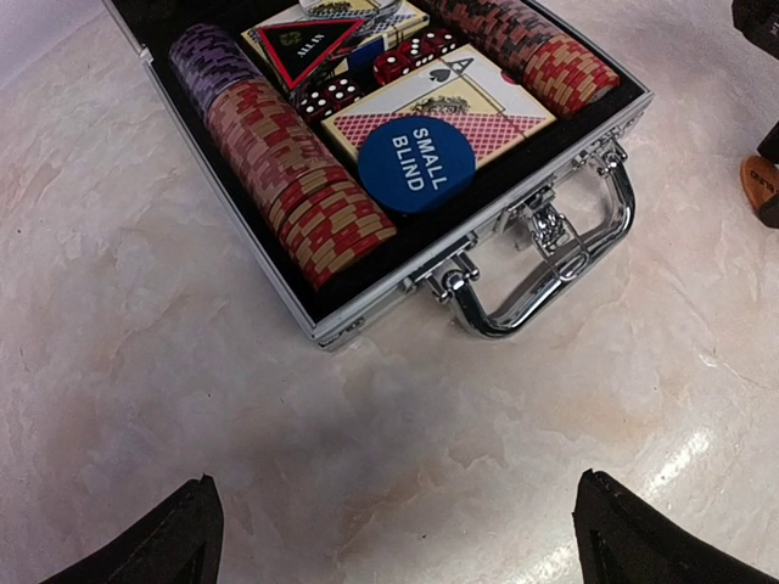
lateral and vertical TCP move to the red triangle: 4.2 cm left and 10.7 cm up
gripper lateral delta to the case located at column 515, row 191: 4.8 cm right
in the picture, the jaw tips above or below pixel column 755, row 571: above
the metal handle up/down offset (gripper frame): 1.6 cm up
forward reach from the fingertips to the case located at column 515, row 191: 10.0 cm
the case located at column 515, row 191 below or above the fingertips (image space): above
